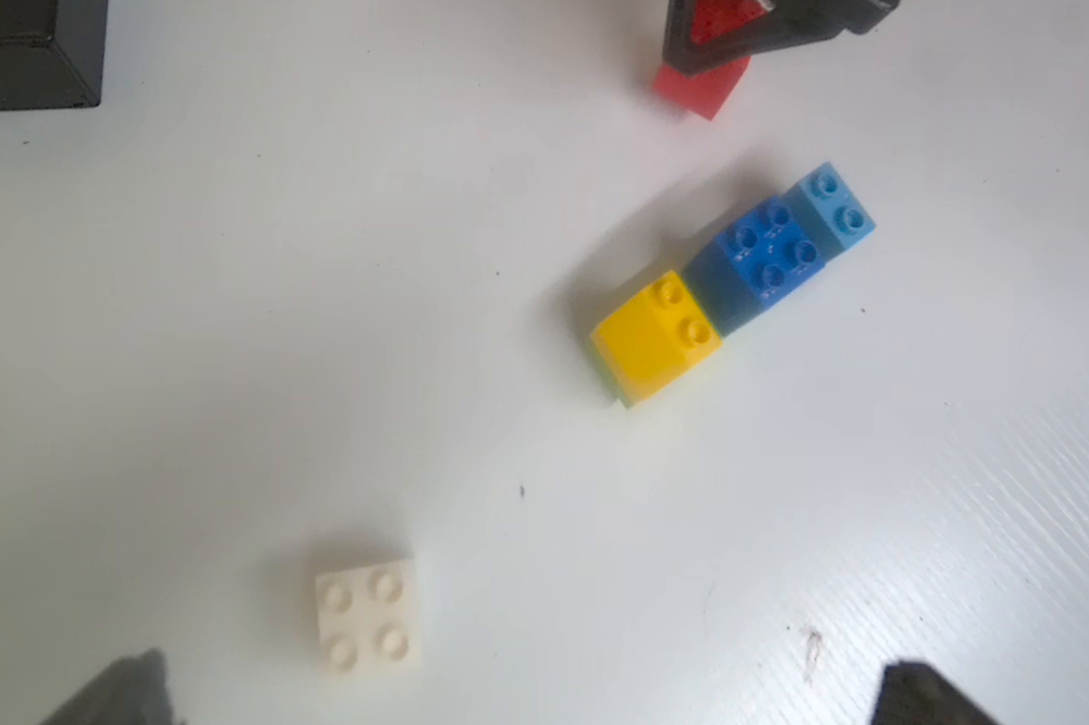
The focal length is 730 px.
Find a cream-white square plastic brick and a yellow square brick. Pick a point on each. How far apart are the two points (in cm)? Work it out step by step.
Cream-white square plastic brick: pixel (371, 615), depth ≈ 22.9 cm
Yellow square brick: pixel (657, 338), depth ≈ 26.8 cm
Gap across the image ≈ 12.4 cm
Depth gap = 26.8 - 22.9 = 3.9 cm
Straight-line distance = sqrt(gap across the image^2 + depth gap^2) = sqrt(12.4^2 + 3.9^2) = 13.0 cm
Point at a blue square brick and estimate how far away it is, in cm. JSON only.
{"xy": [759, 258], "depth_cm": 26.8}
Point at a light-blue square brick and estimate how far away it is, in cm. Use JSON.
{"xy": [833, 201], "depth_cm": 28.5}
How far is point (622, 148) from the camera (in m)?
0.337
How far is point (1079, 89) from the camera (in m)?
0.380
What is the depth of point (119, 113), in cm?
31.5
